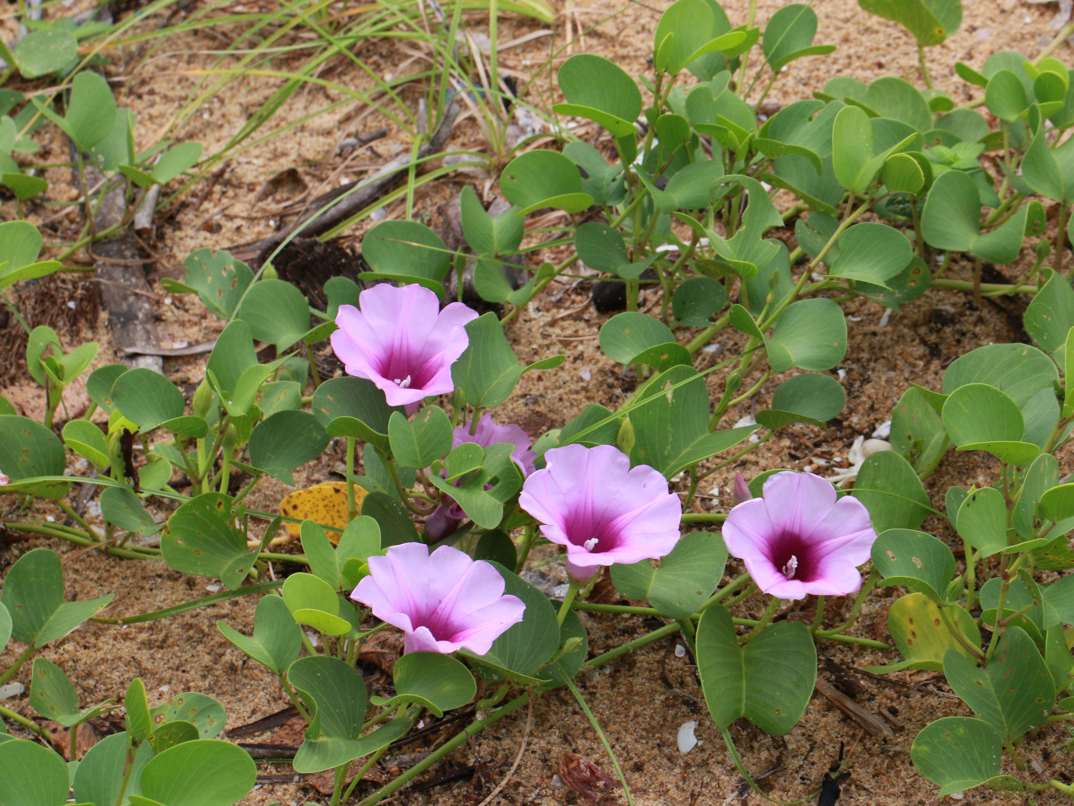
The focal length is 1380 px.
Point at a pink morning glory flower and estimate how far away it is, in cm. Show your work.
Pixel: (439, 598)
Opposite edges: (365, 578), (519, 620)
Size in pixels = sqrt((519 - 365)**2 + (620 - 578)**2) = 160 px
Actual size ~ 5.5 cm
Distance = focal length * actual size / size in pixels = 1380 * 5.5 / 160 = 47.4 cm
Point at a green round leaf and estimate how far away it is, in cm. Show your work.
Pixel: (755, 672)
Opposite edges: (698, 641), (809, 700)
Size in pixels = sqrt((809 - 698)**2 + (700 - 641)**2) = 126 px
Actual size ~ 4.5 cm
Distance = focal length * actual size / size in pixels = 1380 * 4.5 / 126 = 49.3 cm
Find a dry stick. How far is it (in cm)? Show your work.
Pixel: (362, 191)
Opposite edges: (235, 253), (457, 114)
Size in pixels = sqrt((457 - 235)**2 + (253 - 114)**2) = 262 px
Actual size ~ 14.3 cm
Distance = focal length * actual size / size in pixels = 1380 * 14.3 / 262 = 75.3 cm
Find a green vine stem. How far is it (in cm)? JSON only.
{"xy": [434, 756], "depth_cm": 52.0}
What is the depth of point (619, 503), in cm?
49.7
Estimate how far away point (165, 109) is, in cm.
83.1
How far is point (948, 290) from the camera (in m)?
0.660
